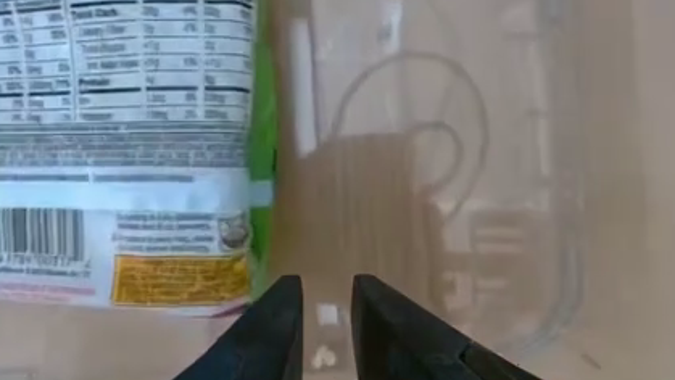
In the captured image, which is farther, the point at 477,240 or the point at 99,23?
the point at 477,240

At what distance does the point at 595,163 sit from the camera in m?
0.161

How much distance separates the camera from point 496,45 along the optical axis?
161 mm

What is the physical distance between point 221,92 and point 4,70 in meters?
0.061

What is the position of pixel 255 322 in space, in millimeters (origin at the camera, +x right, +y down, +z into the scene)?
(-13, 20, 77)

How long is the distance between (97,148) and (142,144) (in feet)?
0.042

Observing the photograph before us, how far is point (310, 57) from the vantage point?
163 millimetres

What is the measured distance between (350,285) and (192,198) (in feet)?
0.201

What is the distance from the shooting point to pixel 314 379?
0.543 ft

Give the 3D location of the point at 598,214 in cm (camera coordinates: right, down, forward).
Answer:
(7.7, 0.8, 16.1)

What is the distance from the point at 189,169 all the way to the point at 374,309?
0.062 metres

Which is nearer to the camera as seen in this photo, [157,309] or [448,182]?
[157,309]

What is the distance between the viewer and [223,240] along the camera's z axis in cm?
12.9

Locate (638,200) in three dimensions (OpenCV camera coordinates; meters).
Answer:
(0.088, 0.003, 0.160)

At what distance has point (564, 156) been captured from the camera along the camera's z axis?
0.161m

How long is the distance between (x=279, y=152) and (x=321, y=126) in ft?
0.051

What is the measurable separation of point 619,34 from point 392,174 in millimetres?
76

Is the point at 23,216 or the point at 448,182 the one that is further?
the point at 448,182

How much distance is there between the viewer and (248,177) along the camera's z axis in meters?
0.133

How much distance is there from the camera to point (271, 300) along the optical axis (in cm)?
8.7

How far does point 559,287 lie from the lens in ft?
0.531
